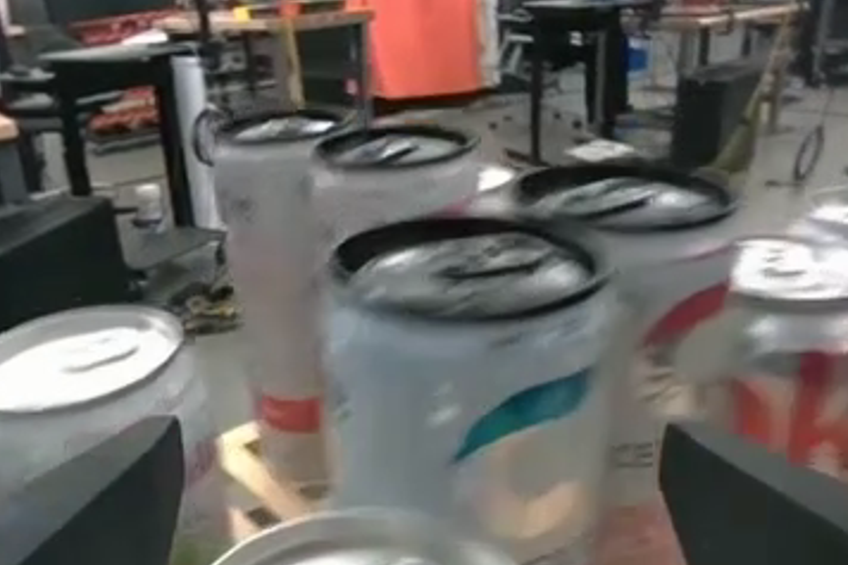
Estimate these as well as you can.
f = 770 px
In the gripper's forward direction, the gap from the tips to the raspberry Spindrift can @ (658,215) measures 8 cm.
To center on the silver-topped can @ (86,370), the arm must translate left.
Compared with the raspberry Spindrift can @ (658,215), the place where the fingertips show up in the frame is lower.
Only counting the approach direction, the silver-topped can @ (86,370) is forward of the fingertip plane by 8 cm.
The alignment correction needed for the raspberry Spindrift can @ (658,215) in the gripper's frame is 6 cm right and 2 cm up.
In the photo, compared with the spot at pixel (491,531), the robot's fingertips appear higher.
